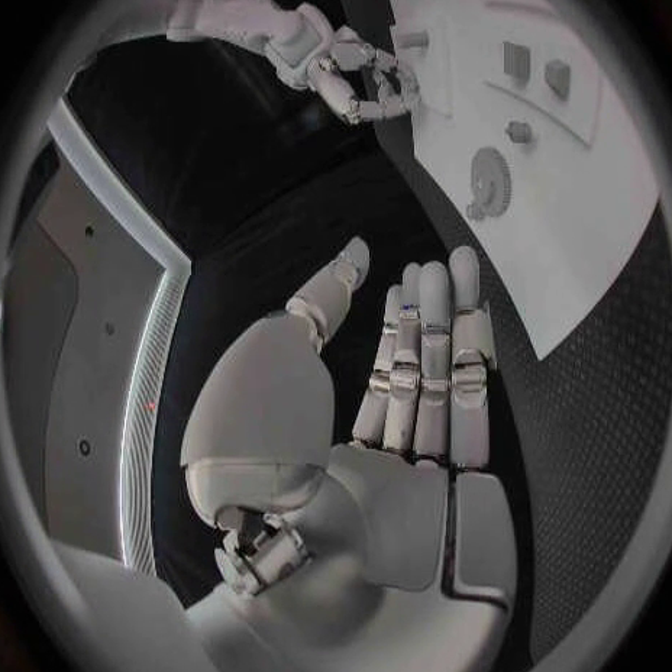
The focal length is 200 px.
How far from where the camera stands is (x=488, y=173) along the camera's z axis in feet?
0.434

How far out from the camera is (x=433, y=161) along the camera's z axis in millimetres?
275

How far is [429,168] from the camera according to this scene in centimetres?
30.6

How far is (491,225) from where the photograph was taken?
0.574 ft

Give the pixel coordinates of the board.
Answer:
(587, 231)

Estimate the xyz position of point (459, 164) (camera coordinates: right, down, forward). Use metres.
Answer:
(0.170, -0.191, 0.198)

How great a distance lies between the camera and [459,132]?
0.534 ft

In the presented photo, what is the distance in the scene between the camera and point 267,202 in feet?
6.733

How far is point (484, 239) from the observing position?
202mm

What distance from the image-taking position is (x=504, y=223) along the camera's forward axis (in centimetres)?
15.0

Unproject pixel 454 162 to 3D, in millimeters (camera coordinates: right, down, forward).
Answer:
(171, -203, 211)
